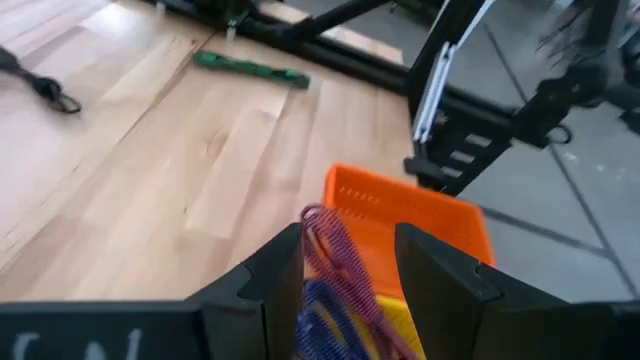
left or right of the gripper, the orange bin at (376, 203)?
right
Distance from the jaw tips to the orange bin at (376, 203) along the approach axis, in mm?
192mm
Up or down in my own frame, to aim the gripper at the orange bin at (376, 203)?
down
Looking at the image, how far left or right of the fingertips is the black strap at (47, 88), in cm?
28.0cm to the left
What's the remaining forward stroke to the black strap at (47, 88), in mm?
227mm
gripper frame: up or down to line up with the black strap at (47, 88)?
up
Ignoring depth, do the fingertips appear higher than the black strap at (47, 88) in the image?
no
